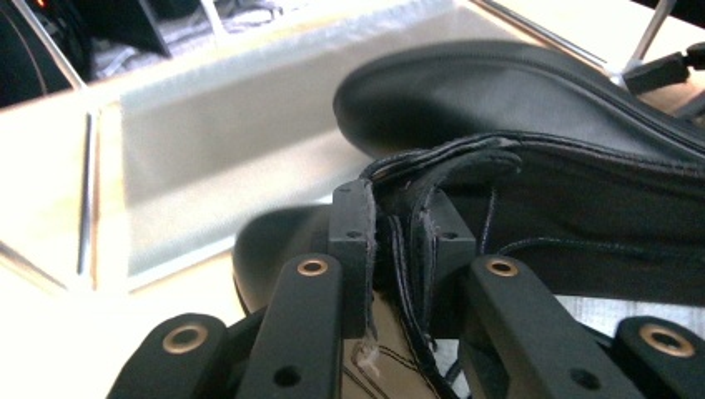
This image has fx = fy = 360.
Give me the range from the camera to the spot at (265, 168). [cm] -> About 30.7 centimeters
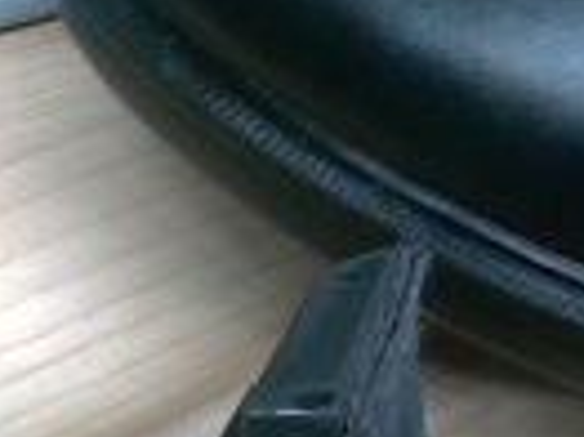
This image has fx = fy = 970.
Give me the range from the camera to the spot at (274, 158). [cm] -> About 12.2 centimeters
